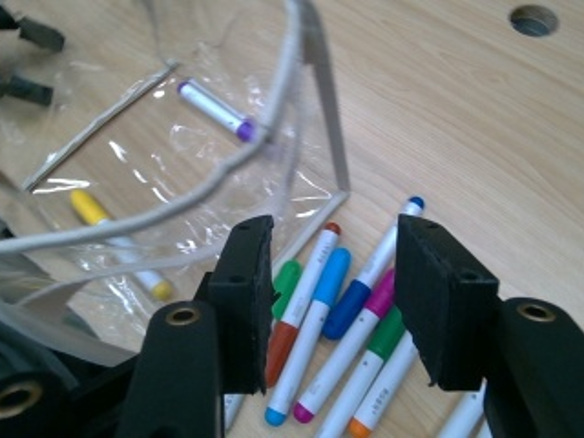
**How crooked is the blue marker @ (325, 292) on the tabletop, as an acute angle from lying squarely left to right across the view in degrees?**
65

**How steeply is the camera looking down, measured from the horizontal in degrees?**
65

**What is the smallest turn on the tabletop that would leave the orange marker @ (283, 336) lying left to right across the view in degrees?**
66

